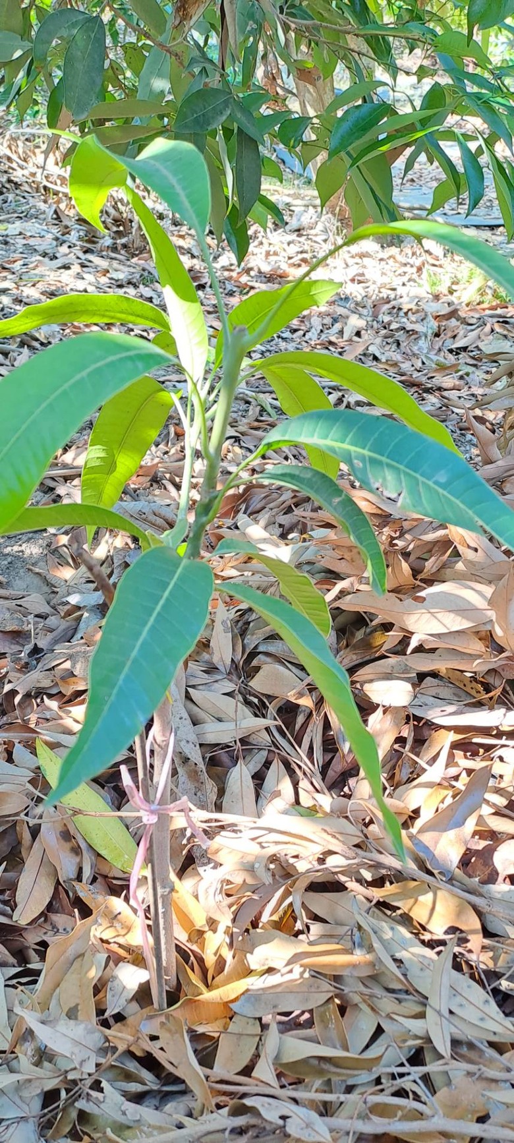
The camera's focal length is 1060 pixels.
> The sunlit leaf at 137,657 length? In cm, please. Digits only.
15.6
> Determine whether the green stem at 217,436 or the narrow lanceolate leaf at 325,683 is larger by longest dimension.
narrow lanceolate leaf
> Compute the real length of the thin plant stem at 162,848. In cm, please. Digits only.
24.0
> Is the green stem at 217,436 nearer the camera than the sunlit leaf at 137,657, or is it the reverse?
sunlit leaf
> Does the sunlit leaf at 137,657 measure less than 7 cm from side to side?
Yes.
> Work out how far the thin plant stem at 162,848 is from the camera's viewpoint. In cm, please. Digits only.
83.4
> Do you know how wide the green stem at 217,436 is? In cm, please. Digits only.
0.9
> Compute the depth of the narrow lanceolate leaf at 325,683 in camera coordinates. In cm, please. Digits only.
68.0
